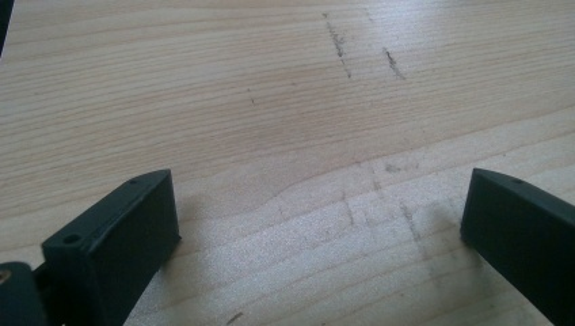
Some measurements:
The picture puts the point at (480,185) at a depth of 3.1 inches.
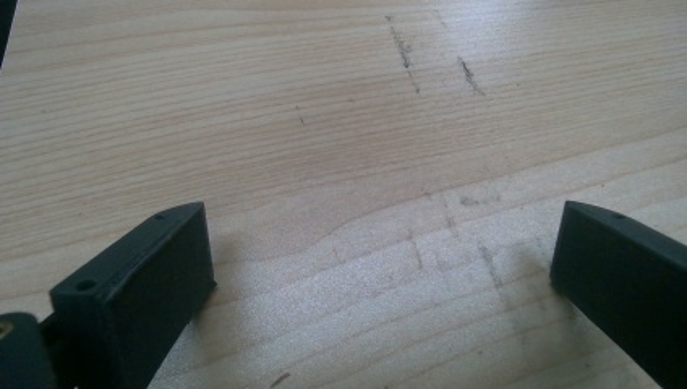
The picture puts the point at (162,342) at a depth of 2.7 inches.
